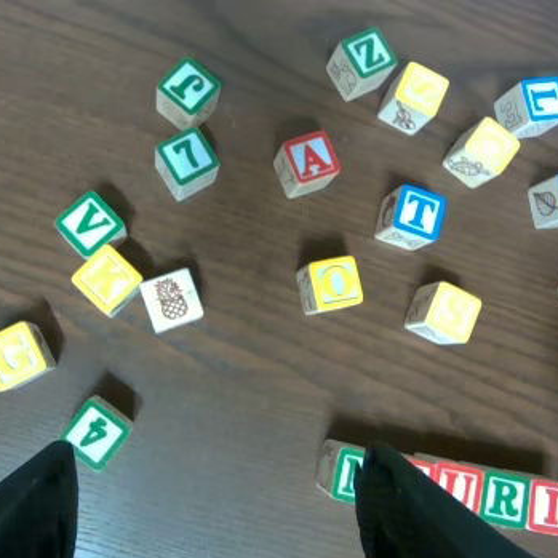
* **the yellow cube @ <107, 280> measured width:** 33 mm.
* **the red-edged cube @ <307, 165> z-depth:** 323 mm.
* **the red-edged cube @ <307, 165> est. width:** 37 mm.
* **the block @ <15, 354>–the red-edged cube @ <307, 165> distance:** 206 mm.
